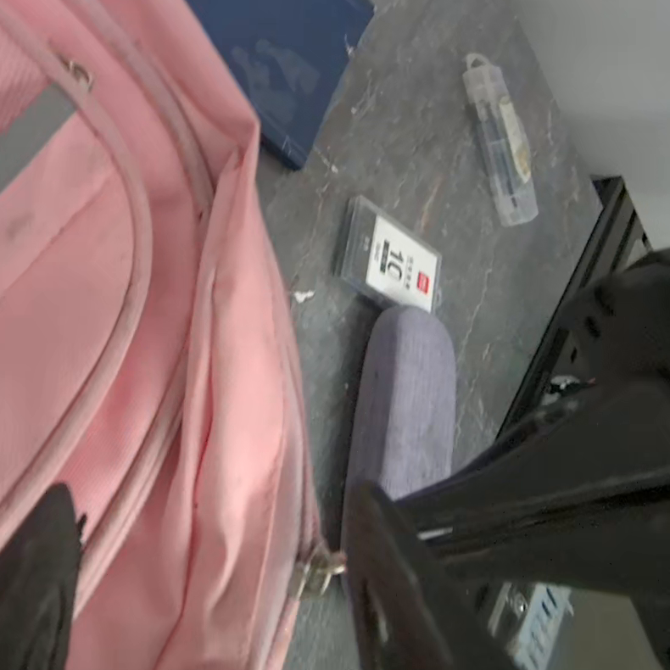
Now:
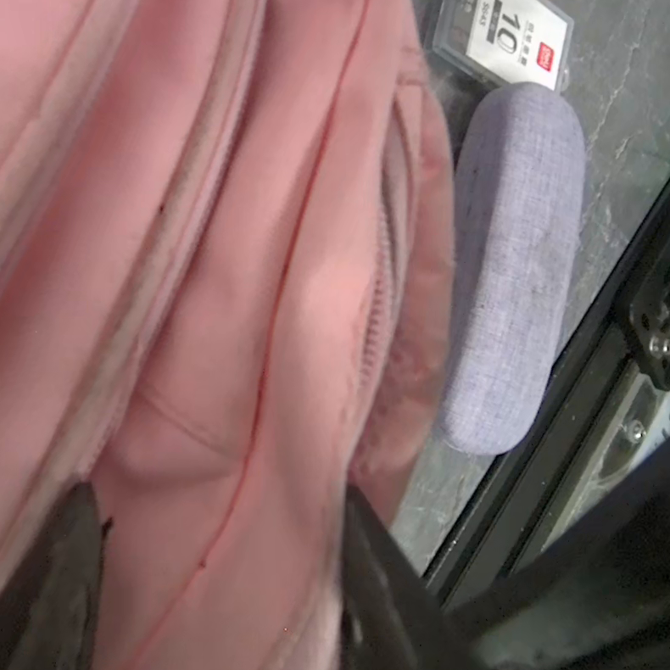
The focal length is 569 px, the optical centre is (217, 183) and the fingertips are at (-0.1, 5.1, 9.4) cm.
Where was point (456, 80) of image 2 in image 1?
[360, 299]
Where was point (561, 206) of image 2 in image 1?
[439, 403]
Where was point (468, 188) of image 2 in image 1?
[372, 389]
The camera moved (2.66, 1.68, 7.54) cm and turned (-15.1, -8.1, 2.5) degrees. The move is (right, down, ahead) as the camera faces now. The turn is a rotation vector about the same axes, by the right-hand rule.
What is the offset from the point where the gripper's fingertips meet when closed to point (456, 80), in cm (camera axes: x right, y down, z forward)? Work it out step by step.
In image 1: (360, 299)
Lens distortion: small, but non-square pixels can throw off triangulation
Depth by eye ≈ 27.9 cm
Right of the camera ≈ 11.8 cm
Down from the camera ≈ -4.7 cm
Offset = (right, down, depth) - fingertips = (11.8, -4.7, 27.9) - (-0.1, 5.1, 9.4) = (11.9, -9.8, 18.5) cm
Between the fingers? no
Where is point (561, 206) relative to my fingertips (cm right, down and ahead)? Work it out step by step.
In image 1: (439, 403)
Lens distortion: small, but non-square pixels can throw off triangulation
Depth by eye ≈ 25.4 cm
Right of the camera = (x - centre x) · depth / focal length = (561 - 217) · 25.4 / 569 = 15.4 cm
Down from the camera = (y - centre y) · depth / focal length = (206 - 183) · 25.4 / 569 = 1.0 cm
Offset = (right, down, depth) - fingertips = (15.4, 1.0, 25.4) - (-0.1, 5.1, 9.4) = (15.5, -4.1, 16.0) cm
Between the fingers? no
